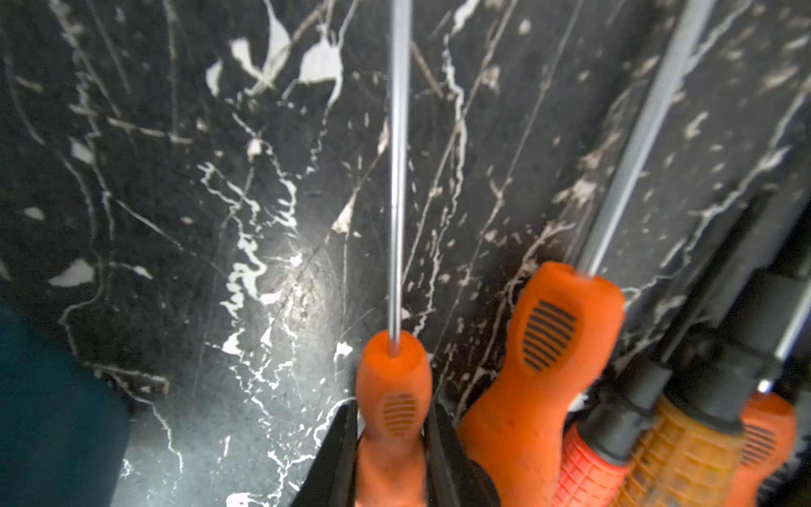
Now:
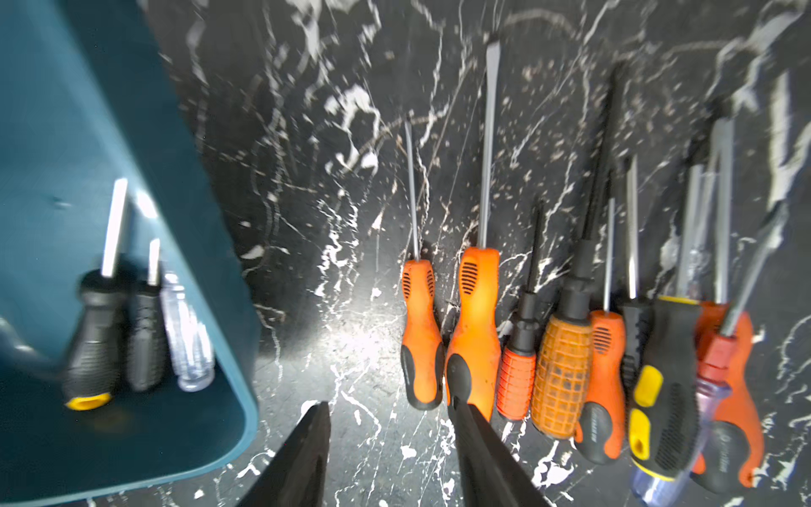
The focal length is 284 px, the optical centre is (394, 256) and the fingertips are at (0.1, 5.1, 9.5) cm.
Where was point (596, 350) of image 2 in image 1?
[741, 461]
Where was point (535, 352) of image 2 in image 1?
[630, 458]
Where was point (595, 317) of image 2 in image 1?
[750, 407]
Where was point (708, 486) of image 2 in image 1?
out of view
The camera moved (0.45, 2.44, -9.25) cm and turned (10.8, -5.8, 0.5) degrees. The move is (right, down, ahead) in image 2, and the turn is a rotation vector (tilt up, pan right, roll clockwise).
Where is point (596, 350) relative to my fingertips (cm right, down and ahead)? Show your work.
Match in image 1: (741, 461)
Lens distortion: small
Without the rotation = (741, 461) rotated by (-10.8, 5.8, -0.5) degrees = (913, 600)
Parallax in x = 913 - 596 = 317 px
Pixels from centre = 913 - 394 = 519 px
Depth = (focal length * move right - pixels from centre * move ahead) / parallax = (284 * 0.45 - 519 * (-9.25)) / 317 = (127.8 - (-4800.75)) / 317 = 4928.55 / 317 = 15.5 cm
Right of the camera: about 11.0 cm
Down from the camera: about 4.8 cm
From the fingertips = (right, down, depth) - fingertips = (11.0, 4.8, 15.5) - (0.1, 5.1, 9.5) = (10.9, -0.3, 6.0) cm
Between the fingers? no
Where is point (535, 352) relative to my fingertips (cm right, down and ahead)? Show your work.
Match in image 1: (630, 458)
Lens distortion: small
Without the rotation = (630, 458) rotated by (-10.8, 5.8, -0.5) degrees = (740, 581)
Parallax in y = 581 - 352 = 229 px
Pixels from centre = 581 - 256 = 325 px
Depth = (focal length * move down - pixels from centre * move ahead) / parallax = (284 * 2.44 - 325 * (-9.25)) / 229 = (692.96 - (-3006.25)) / 229 = 3699.21 / 229 = 16.2 cm
Right of the camera: about 8.0 cm
Down from the camera: about 5.1 cm
From the fingertips = (right, down, depth) - fingertips = (8.0, 5.1, 16.2) - (0.1, 5.1, 9.5) = (7.9, 0.0, 6.7) cm
Between the fingers? no
